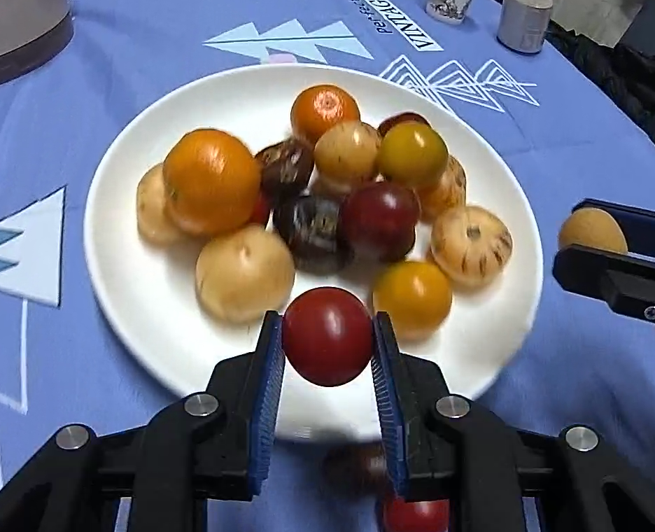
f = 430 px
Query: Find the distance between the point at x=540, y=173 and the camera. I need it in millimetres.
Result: 322mm
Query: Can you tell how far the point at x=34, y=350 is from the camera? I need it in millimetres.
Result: 184mm
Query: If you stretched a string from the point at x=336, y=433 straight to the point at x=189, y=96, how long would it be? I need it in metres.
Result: 0.225m
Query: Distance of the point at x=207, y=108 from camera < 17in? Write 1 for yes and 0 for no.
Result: 1
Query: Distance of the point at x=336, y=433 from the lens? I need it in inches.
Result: 6.2in
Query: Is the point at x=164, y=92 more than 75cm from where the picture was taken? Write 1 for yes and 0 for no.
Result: 0
